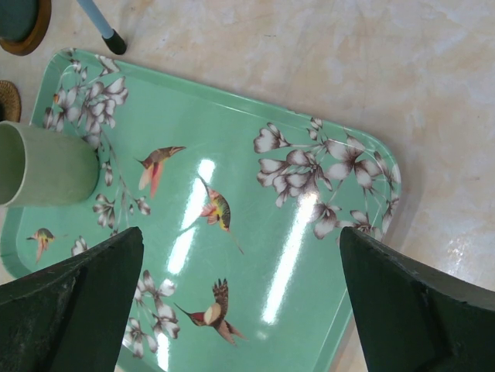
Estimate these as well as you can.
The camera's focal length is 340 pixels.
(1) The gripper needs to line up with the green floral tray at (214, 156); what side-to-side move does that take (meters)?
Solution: Left by 0.031 m
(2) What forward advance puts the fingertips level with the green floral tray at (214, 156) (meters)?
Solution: Approximately 0.157 m
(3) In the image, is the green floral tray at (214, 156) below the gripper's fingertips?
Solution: No
